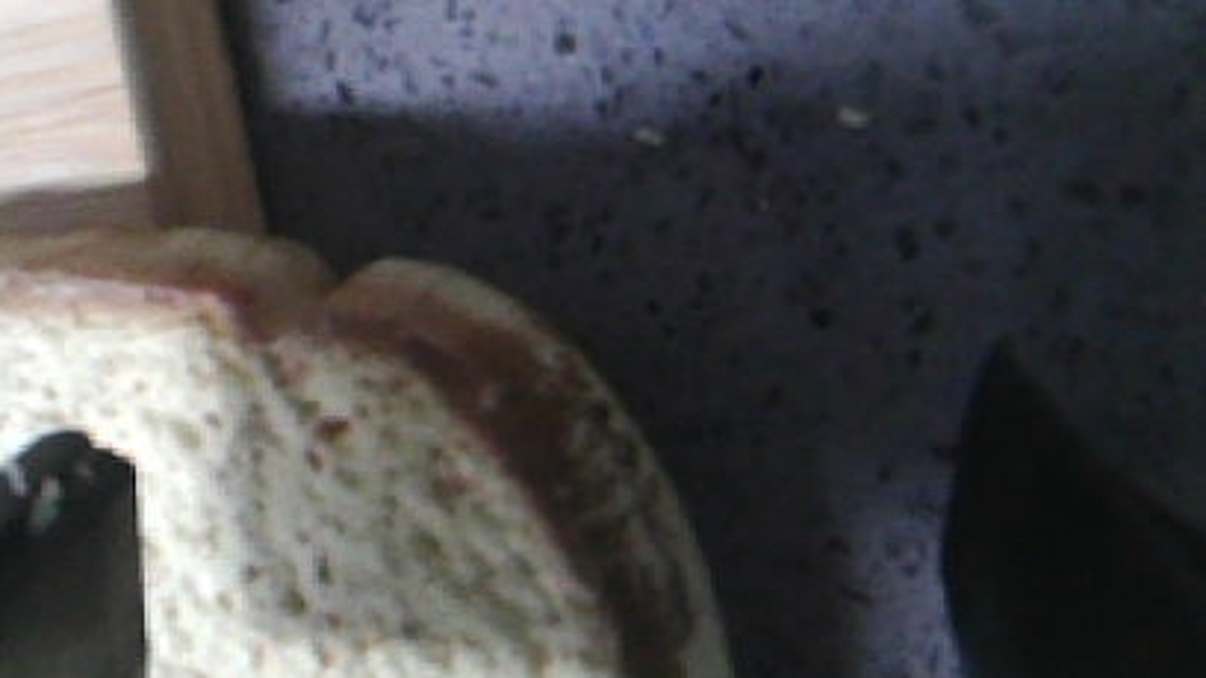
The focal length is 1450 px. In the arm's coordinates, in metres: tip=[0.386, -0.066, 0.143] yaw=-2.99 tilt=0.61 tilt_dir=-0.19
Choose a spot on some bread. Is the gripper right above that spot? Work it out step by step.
Bread: at (437, 638)
Spot straight below the gripper: (596, 490)
Error right in the image ≈ -0.015 m
Error up in the image ≈ -0.016 m
Image right, in the arm's axes = (cos(yaw), sin(yaw)) = (cos(-2.99), sin(-2.99)) = (-0.989, -0.151)
Image up, in the arm's axes = (-sin(yaw), cos(yaw)) = (0.151, -0.989)
Move = error right · image right + error up · image up = -0.015 · (-0.989, -0.151) + (-0.016) · (0.151, -0.989) = (0.012, 0.018) m
Goal = tip + move = (0.386, -0.066) + (0.012, 0.018) = (0.398, -0.048) m
Length of the move = √(0.012² + 0.018²) = 0.022 m
Lined up (within 0.02 m)? 0.022 ≥ 0.02, so no
